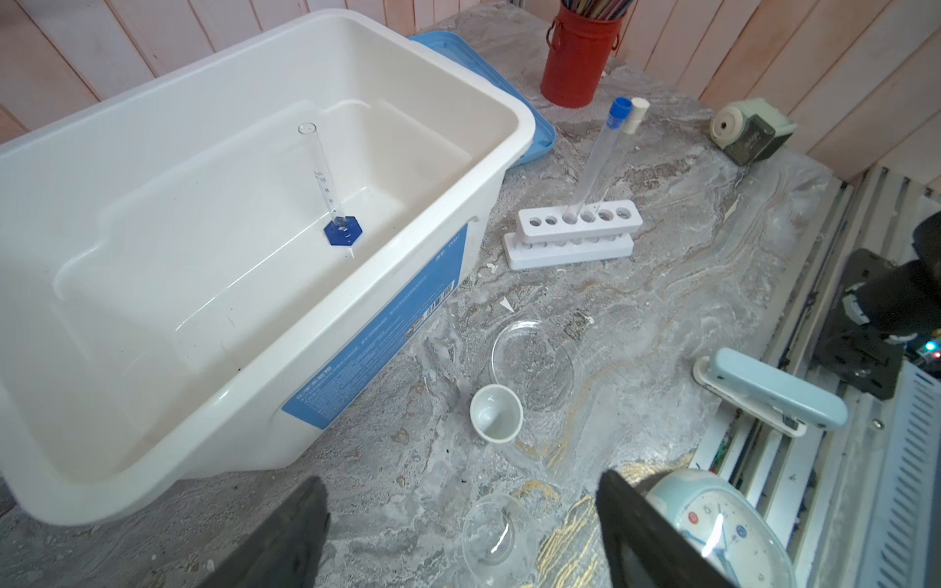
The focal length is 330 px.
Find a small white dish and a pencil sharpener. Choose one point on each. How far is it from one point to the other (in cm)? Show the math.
Small white dish: at (496, 412), depth ≈ 30.9 cm
Pencil sharpener: at (753, 131), depth ≈ 47.4 cm
Offset across the image ≈ 50.9 cm
Depth offset = 47.4 - 30.9 = 16.5 cm
Total distance = sqrt(offset across the image^2 + depth offset^2) = sqrt(50.9^2 + 16.5^2) = 53.5 cm
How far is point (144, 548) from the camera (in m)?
0.251
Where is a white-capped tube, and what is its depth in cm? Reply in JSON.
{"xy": [628, 128], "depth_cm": 28.4}
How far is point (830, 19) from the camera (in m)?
0.482
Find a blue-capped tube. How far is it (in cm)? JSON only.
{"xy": [599, 158], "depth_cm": 30.9}
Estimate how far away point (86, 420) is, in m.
0.160
